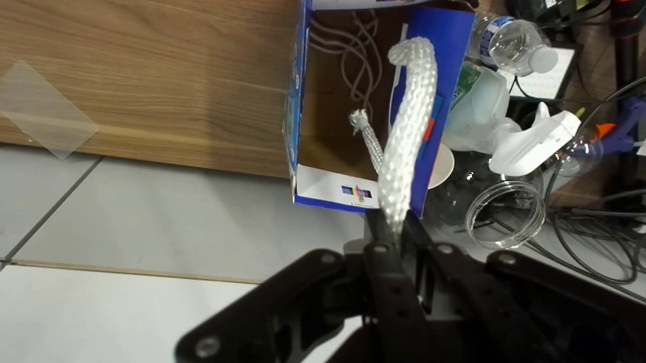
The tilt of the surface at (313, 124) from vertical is 87 degrees.
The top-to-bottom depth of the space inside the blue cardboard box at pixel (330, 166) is 23 centimeters.
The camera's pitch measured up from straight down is 30 degrees.
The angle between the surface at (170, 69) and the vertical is 90 degrees.
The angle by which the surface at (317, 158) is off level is 89 degrees.
